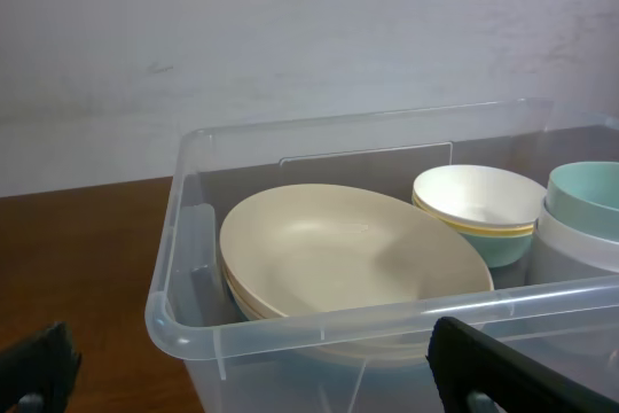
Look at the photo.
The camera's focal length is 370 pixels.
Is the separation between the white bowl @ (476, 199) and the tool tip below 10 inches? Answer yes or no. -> no
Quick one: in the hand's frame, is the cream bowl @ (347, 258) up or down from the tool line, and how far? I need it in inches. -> 4.9 inches down
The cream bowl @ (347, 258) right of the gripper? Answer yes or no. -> yes
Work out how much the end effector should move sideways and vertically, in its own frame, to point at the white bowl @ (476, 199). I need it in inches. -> 9.3 inches right and 3.8 inches down
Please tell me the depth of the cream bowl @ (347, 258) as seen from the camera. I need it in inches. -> about 13.8 inches
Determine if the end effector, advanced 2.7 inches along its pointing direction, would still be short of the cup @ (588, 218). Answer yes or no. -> yes
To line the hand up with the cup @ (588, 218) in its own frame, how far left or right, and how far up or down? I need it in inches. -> 7.9 inches right and 1.2 inches down
